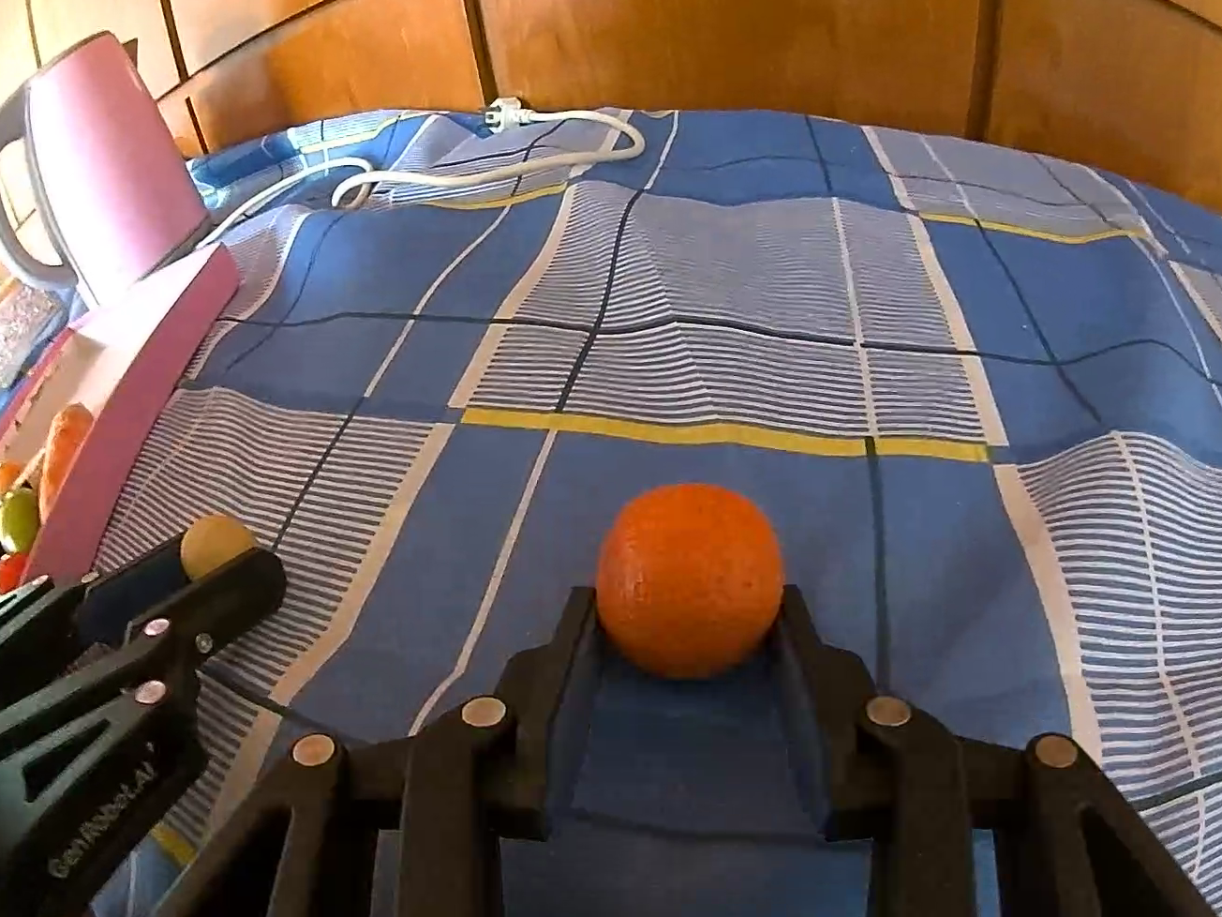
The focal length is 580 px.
From the viewpoint of someone standing in front of the camera but facing toward the lens, on which side, right or left, does the orange @ column 690, row 579 sit relative to the tan fruit @ column 216, row 542? -> Left
Starting at the orange @ column 690, row 579 in the picture, which horizontal direction leads away from the tan fruit @ column 216, row 542, left or right? -> Right
